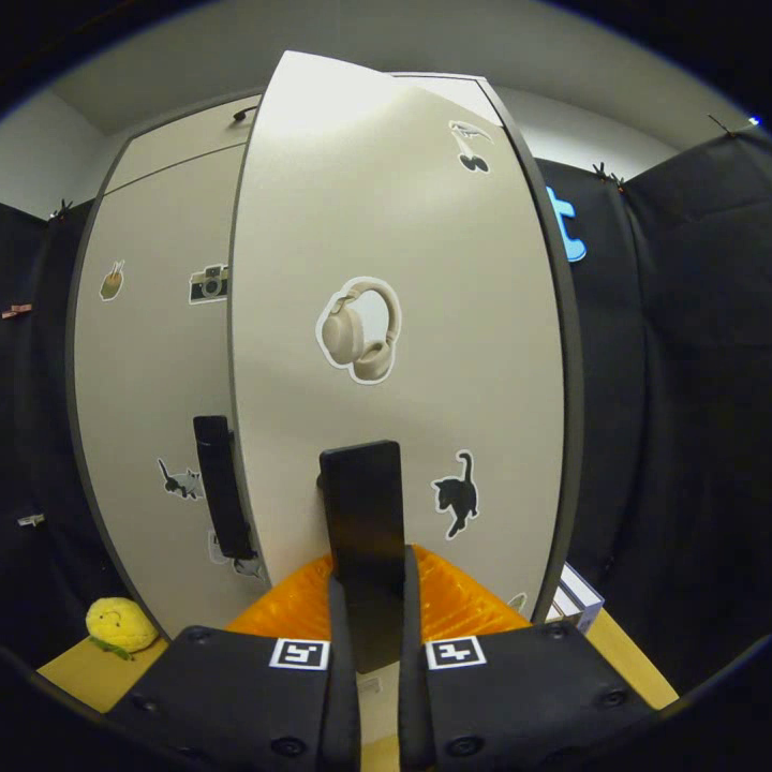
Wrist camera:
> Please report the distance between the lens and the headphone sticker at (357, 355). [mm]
130 mm
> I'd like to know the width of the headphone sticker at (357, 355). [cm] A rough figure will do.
3 cm
